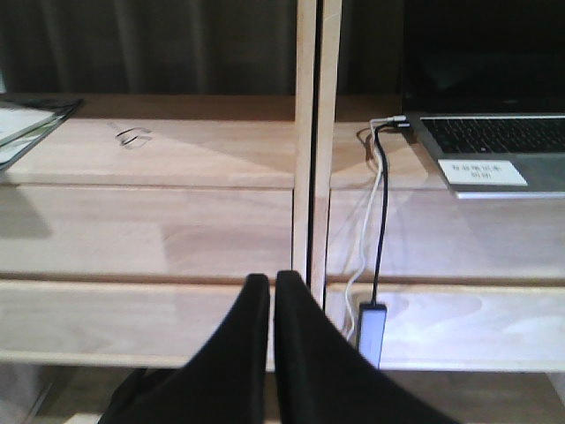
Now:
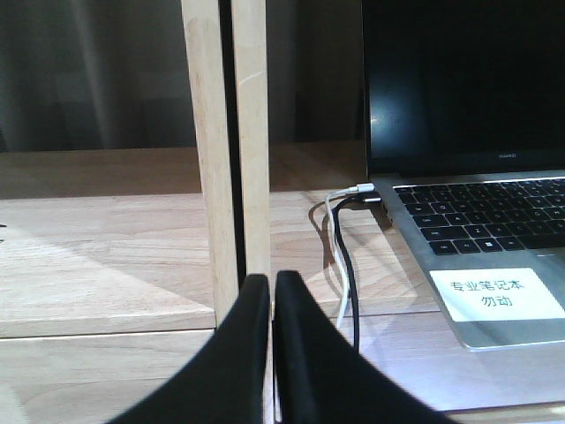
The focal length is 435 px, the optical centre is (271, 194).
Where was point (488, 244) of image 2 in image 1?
[483, 149]
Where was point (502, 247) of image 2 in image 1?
[492, 151]
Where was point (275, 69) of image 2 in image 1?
hidden
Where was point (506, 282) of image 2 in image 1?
[489, 166]
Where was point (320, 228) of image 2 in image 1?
[364, 141]
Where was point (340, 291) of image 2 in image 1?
[376, 171]
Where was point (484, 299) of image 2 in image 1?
[472, 173]
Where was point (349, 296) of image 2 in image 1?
[382, 173]
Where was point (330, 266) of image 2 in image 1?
[370, 160]
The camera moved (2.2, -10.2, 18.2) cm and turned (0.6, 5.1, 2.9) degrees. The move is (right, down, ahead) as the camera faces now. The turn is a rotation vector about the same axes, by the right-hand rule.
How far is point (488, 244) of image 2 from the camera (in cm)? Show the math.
Same point in image 1: (483, 149)
Lens distortion: small
Corrected for the turn = (483, 149) rotated by (-0.6, -5.1, -2.9) degrees = (434, 146)
Shift in y = 146 - 244 = -98 px
Pixels from centre = 146 - 194 = -48 px
Depth = (focal length · move down - pixels from centre · move ahead) / shift = (435 · (-10.2) - (-48) · 18.2) / (-98) = (-4437 - (-873.6)) / (-98) = -3563.4 / (-98) = 36.4 cm
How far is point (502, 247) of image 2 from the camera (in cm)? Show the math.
Same point in image 1: (492, 151)
Lens distortion: small
Corrected for the turn = (492, 151) rotated by (-0.6, -5.1, -2.9) degrees = (443, 147)
Shift in y = 147 - 247 = -100 px
Pixels from centre = 147 - 194 = -47 px
Depth = (focal length · move down - pixels from centre · move ahead) / shift = (435 · (-10.2) - (-47) · 18.2) / (-100) = (-4437 - (-855.4)) / (-100) = -3581.6 / (-100) = 35.8 cm
